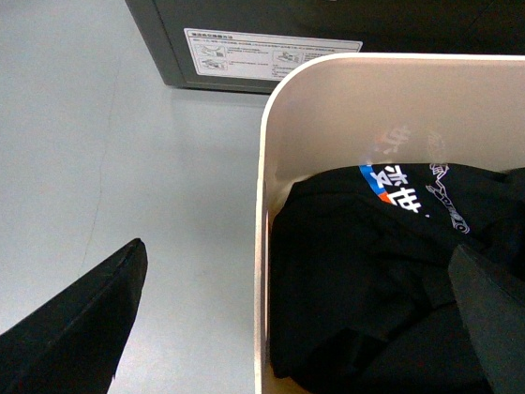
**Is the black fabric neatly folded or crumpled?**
Crumpled

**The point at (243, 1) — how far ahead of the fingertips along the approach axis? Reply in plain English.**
Along where the gripper points, the separation between its tips and the point at (243, 1) is 22.5 cm.

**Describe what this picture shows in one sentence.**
A close view from a gripper shows a pale, open container holding crumpled black fabric with white printing, next to a gray surface and a dark object bearing a white label.

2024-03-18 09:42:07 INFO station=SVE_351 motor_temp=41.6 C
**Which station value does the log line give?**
SVE_351

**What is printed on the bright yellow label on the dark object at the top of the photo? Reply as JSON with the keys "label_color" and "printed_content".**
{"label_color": "white, not yellow", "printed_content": "small dark text and line drawings"}

